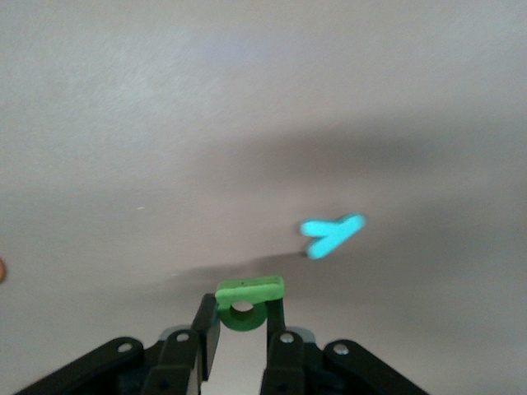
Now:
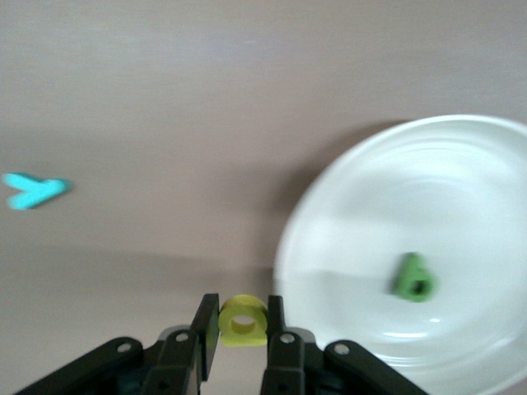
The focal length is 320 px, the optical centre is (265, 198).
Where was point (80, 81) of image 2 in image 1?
[365, 102]
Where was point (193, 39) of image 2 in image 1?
[491, 14]
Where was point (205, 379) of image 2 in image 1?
on the gripper
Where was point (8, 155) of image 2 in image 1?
[295, 203]
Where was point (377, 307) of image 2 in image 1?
out of view
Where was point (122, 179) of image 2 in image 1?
[420, 196]
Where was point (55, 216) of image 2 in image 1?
[349, 256]
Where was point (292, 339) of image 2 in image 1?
on the gripper
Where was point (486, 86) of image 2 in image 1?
out of view
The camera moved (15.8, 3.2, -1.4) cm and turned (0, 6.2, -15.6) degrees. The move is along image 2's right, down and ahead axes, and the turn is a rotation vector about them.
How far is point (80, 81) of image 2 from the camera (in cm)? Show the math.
In image 1: (365, 102)
Lens distortion: small
Without the rotation = (365, 102) rotated by (0, -6.2, 15.6) degrees = (350, 130)
Parallax in x = 350 − 80 = 270 px
Pixels from centre = 350 − 265 = 85 px
Depth = (focal length × move right − pixels from centre × move ahead) / parallax = (320 × 15.8 − 85 × (-1.4)) / 270 = (5056 − (-119)) / 270 = 5175 / 270 = 19.2 cm
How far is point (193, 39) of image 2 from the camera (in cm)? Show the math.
In image 1: (491, 14)
Lens distortion: small
Without the rotation = (491, 14) rotated by (0, -6.2, 15.6) degrees = (480, 86)
Parallax in x = 480 − 193 = 287 px
Pixels from centre = 480 − 265 = 215 px
Depth = (focal length × move right − pixels from centre × move ahead) / parallax = (320 × 15.8 − 215 × (-1.4)) / 287 = (5056 − (-301)) / 287 = 5357 / 287 = 18.7 cm
